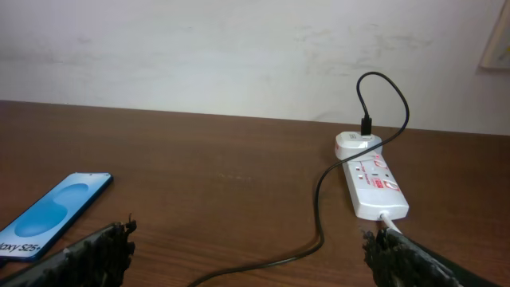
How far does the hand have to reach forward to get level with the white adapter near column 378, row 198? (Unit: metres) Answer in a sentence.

It's 0.209 m.

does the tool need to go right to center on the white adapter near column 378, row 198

Yes

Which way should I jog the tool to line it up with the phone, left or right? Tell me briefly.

Left, I think.

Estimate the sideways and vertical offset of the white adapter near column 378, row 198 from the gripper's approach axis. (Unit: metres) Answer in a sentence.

Move 0.164 m to the right and 0.138 m down.

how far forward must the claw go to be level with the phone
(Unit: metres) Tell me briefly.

0.167 m in the pointing direction.

